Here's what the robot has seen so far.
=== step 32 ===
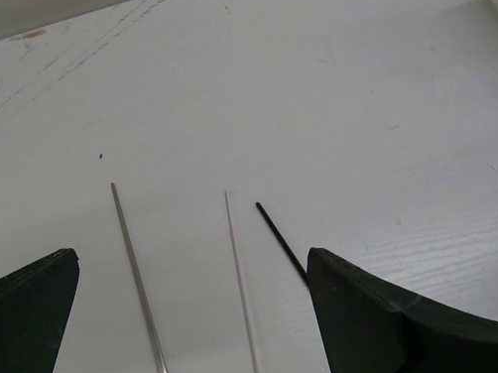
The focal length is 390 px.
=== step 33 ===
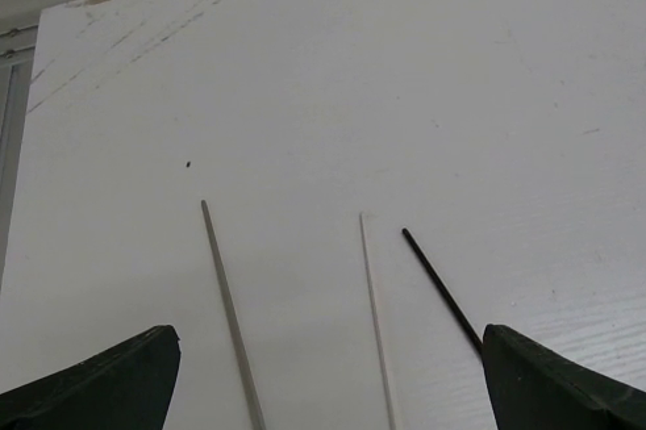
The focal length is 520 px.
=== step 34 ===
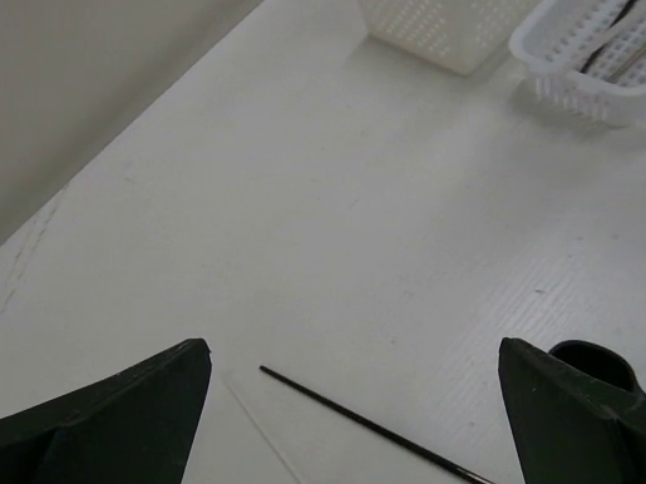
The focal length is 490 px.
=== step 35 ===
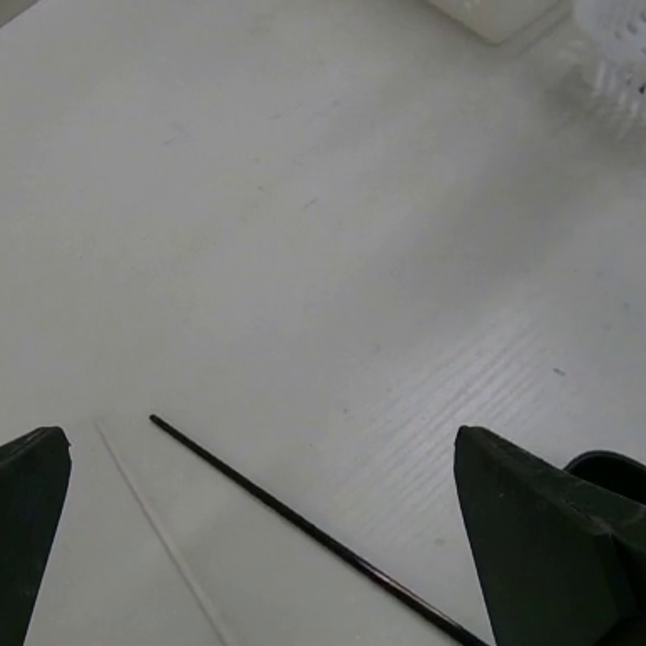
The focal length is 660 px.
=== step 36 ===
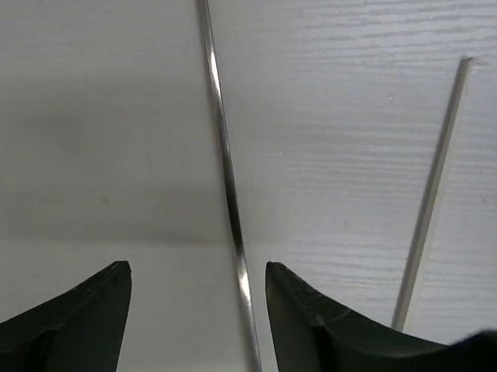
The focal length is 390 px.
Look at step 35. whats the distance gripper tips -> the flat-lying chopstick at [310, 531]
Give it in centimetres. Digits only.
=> 13.6
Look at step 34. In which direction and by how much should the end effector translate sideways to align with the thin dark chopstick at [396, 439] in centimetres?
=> 2.2 to the right
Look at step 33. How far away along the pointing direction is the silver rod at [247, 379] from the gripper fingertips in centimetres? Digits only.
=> 5.5
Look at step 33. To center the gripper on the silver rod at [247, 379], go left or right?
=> left
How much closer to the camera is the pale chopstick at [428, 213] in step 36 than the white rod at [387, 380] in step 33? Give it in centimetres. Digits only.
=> 11.0
